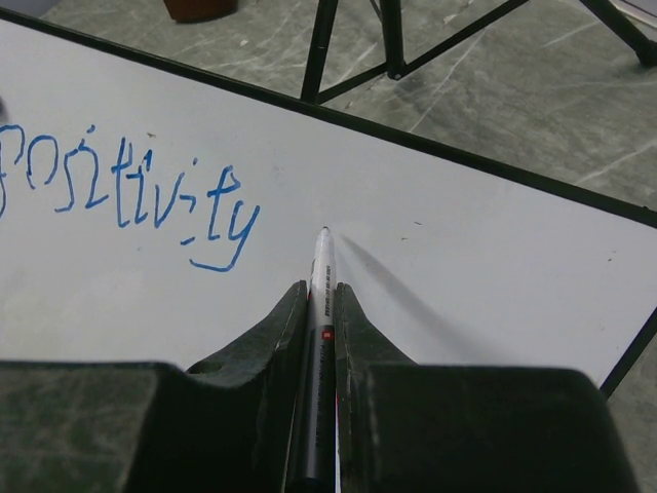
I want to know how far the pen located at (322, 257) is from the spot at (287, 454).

They're about 8.9 cm apart.

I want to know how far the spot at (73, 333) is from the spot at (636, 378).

They're about 41.3 cm apart.

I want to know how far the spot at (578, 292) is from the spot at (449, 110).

They're about 27.7 cm apart.

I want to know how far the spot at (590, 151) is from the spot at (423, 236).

They're about 26.6 cm apart.

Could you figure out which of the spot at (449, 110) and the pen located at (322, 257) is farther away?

The farther one is the spot at (449, 110).

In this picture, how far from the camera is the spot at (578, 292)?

I'd estimate 18.4 cm.

